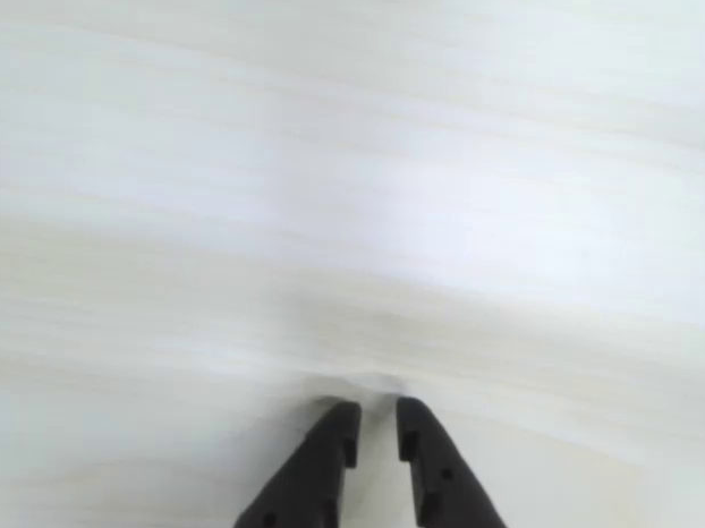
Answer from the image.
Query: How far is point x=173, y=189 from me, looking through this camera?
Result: Roughly 12.2 centimetres.
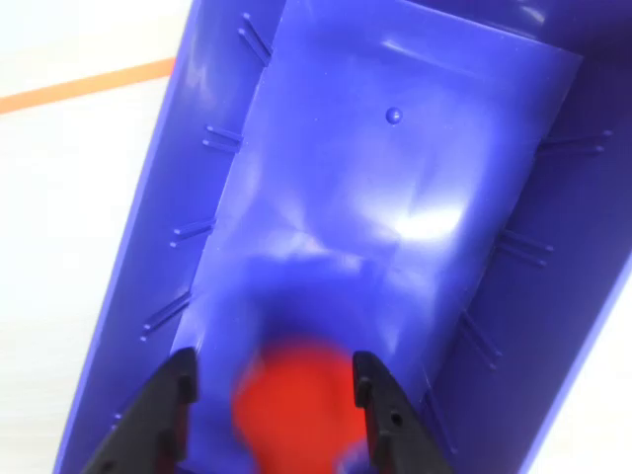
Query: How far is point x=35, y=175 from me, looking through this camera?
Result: Roughly 16.7 centimetres.
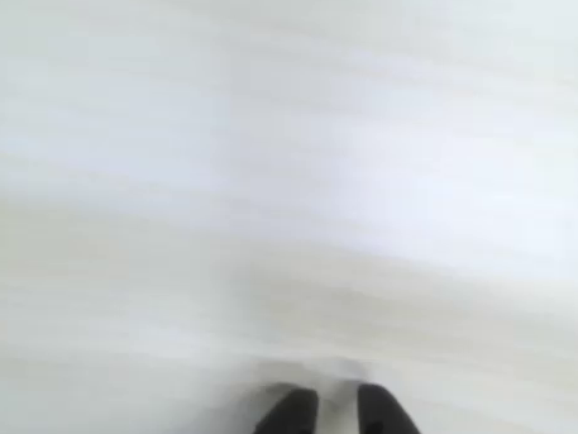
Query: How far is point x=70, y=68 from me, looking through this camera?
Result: Roughly 12.4 centimetres.
